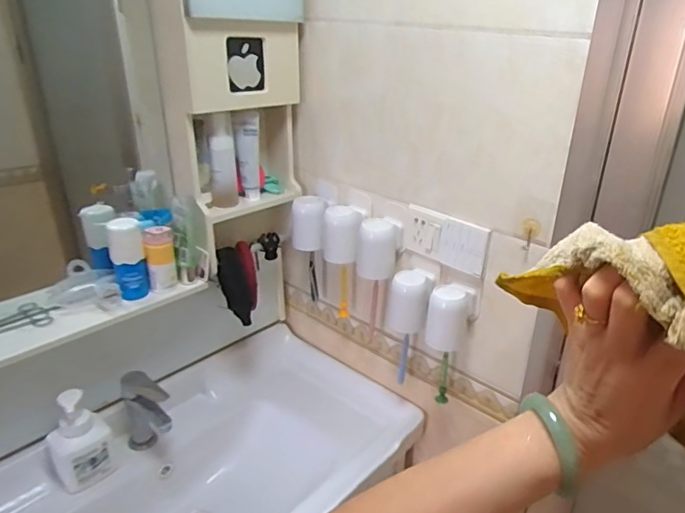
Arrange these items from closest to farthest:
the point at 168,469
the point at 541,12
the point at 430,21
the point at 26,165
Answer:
the point at 541,12 → the point at 430,21 → the point at 168,469 → the point at 26,165

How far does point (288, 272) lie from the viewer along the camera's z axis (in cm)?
122.9

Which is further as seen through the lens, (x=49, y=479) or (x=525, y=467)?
(x=49, y=479)

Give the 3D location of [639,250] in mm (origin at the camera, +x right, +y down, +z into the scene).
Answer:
(156, -3, 243)

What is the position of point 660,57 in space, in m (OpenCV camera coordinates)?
(0.387, -0.242, 0.558)

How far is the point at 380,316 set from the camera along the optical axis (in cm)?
106.3

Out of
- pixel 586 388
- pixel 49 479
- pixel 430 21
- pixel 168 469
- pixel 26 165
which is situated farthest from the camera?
pixel 26 165

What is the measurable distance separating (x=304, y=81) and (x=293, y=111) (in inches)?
2.58

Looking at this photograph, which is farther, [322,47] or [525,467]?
[322,47]

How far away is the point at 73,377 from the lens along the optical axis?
918mm

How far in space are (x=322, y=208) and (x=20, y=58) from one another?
1525mm

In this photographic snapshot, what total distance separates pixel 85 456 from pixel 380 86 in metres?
0.820

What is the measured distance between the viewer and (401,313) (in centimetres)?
93.1

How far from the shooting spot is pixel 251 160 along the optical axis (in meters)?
1.003

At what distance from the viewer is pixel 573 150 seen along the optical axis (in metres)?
0.656

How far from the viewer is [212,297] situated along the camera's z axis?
42.14 inches

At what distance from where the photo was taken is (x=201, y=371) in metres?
1.139

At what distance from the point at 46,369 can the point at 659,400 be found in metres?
0.889

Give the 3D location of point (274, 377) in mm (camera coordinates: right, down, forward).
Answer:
(-149, 277, 1168)

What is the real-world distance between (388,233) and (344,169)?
207 mm

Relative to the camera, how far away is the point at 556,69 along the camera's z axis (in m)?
0.640

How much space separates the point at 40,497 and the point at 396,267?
709 millimetres

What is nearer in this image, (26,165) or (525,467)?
(525,467)
